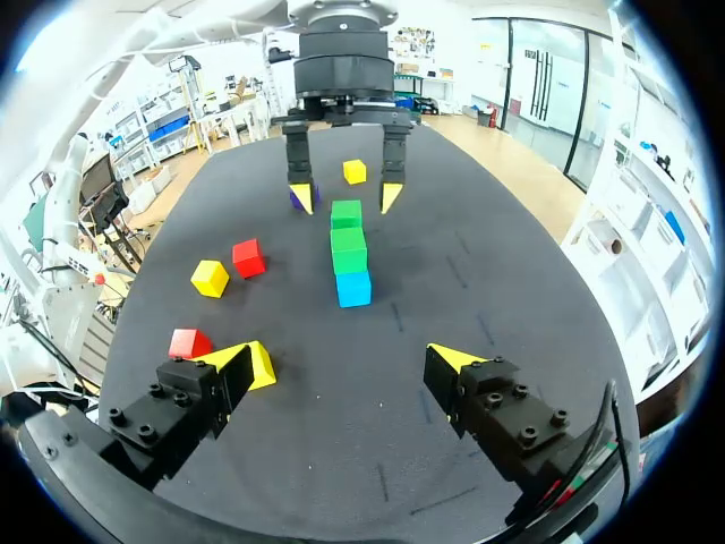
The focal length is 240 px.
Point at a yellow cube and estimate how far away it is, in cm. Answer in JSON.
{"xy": [210, 278], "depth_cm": 22.9}
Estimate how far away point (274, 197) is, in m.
0.382
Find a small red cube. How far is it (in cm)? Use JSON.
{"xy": [247, 260], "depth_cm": 24.8}
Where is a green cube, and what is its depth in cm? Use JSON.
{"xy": [346, 240], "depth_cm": 20.9}
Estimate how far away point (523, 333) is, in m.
0.191
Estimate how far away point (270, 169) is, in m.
0.464
